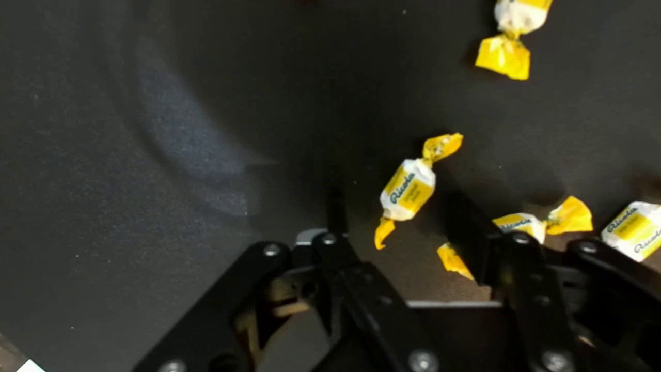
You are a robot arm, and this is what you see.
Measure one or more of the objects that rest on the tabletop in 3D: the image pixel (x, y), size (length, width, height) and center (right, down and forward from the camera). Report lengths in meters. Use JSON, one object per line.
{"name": "yellow white wrapped candy", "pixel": [413, 183], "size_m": [0.056, 0.016, 0.015], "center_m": [0.031, 0.000, 0.157]}

